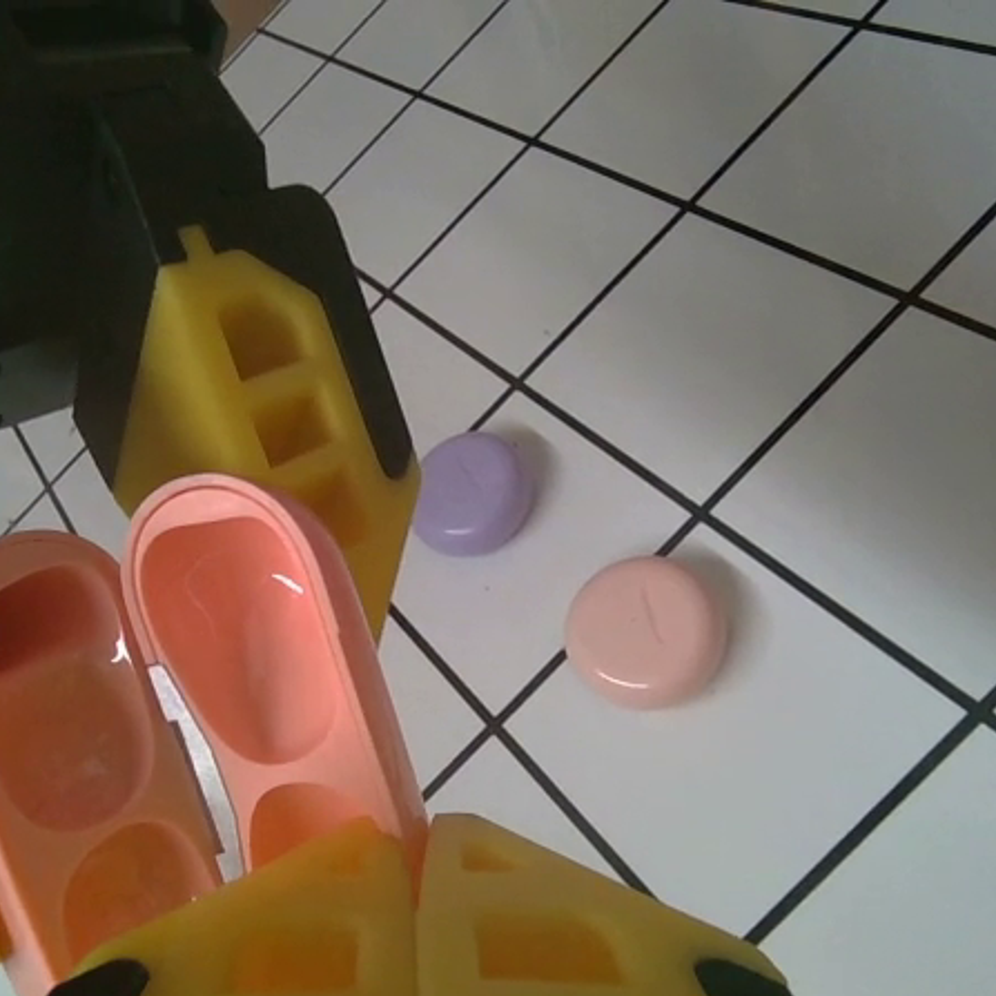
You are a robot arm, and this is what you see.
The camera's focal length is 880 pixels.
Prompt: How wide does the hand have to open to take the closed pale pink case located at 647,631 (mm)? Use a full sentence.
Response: Edge to edge, the closed pale pink case located at 647,631 spans 48 millimeters.

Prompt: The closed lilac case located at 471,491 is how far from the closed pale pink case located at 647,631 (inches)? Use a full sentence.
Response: The Euclidean distance from the closed pale pink case located at 647,631 to the closed lilac case located at 471,491 measures 3.5 inches.

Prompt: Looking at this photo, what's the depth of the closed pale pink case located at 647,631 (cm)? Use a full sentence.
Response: The closed pale pink case located at 647,631 appears at a camera distance of 26.6 centimeters.

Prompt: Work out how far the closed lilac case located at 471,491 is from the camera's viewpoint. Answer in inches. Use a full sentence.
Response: The depth of the closed lilac case located at 471,491 is 12.7 inches.

